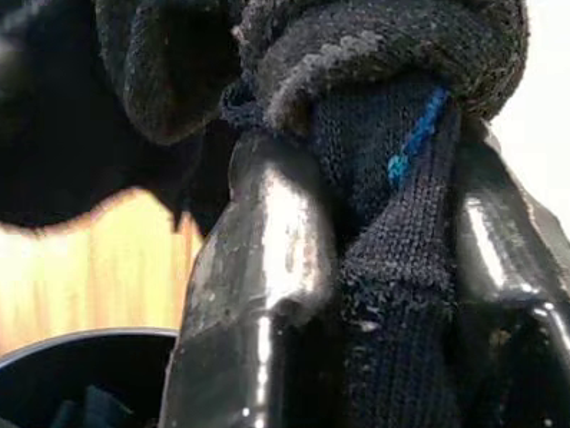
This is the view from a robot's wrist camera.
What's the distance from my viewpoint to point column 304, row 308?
0.055 m
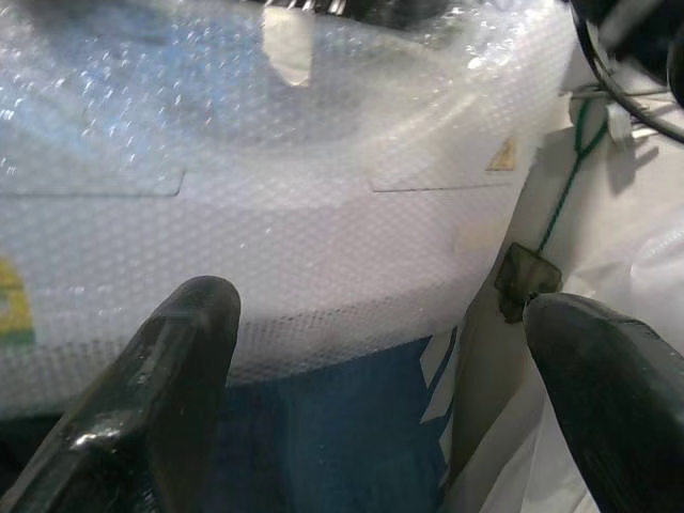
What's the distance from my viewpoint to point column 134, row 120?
0.247 m
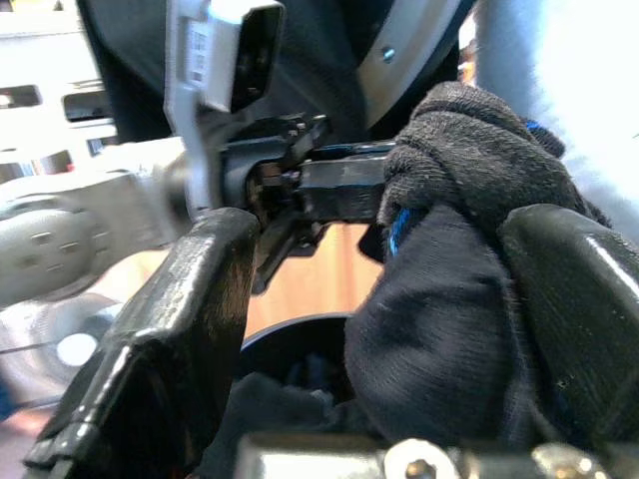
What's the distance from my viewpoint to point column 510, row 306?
0.088 m
